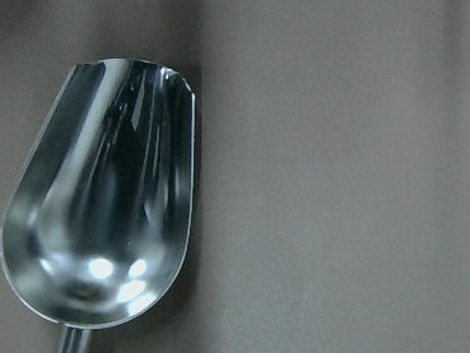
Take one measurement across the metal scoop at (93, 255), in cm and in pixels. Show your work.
Physical size ≈ 9.4 cm
Edge pixels: (4, 218), (168, 287)
Size in the image = sqrt((168 - 4)^2 + (287 - 218)^2) = 178 px
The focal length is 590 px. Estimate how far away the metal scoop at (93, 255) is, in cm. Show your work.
Distance = focal length * physical size / size in the image = 590 * 9.4 / 178 = 31.2 cm
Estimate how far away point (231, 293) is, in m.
0.358
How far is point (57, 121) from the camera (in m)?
0.322
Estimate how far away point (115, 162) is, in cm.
32.7
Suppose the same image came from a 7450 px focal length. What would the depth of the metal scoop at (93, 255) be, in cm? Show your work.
Distance = focal length * physical size / size in the image = 7450 * 9.4 / 178 = 393.4 cm
